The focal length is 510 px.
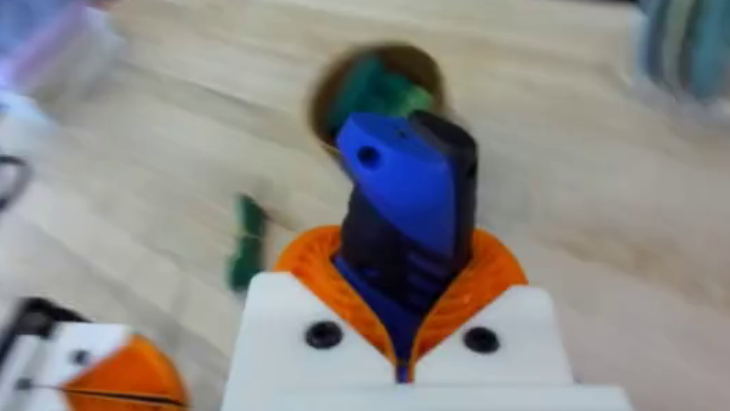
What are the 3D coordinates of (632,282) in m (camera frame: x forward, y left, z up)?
(0.414, -0.223, -0.064)

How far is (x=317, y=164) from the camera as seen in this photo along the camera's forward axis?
0.587 m

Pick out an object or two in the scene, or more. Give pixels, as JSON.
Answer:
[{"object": "screwdriver", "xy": [407, 214]}]

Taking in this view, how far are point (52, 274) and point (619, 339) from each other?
24.16 inches

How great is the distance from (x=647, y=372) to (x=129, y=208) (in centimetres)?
58.0

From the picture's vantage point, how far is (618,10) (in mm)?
570

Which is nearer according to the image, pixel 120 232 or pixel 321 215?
pixel 321 215

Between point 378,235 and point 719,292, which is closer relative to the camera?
point 378,235

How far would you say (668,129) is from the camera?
47.6 centimetres

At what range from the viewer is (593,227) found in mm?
450

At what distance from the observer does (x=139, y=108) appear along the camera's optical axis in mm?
740

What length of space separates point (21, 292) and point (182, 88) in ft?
1.076

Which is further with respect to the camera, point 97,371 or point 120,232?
point 120,232

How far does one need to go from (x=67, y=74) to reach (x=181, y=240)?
415mm

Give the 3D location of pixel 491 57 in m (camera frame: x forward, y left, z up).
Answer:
(0.592, -0.150, 0.175)

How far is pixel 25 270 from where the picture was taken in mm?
637

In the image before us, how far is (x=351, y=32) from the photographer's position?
0.693 meters

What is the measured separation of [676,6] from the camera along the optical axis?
1.367 feet
